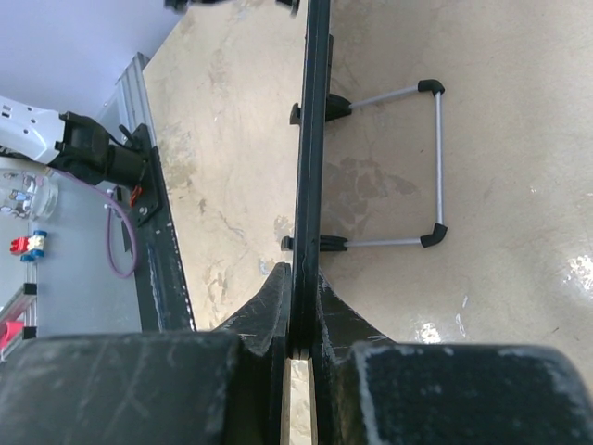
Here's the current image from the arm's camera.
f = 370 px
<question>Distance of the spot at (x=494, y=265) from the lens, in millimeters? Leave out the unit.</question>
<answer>285</answer>
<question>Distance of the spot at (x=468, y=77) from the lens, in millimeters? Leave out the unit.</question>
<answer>326</answer>
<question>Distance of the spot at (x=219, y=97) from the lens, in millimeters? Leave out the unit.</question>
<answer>557</answer>
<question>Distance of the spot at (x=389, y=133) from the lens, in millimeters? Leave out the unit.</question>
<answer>364</answer>
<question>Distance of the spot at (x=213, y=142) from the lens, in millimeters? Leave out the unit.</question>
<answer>544</answer>
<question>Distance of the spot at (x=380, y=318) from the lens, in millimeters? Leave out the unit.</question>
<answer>334</answer>
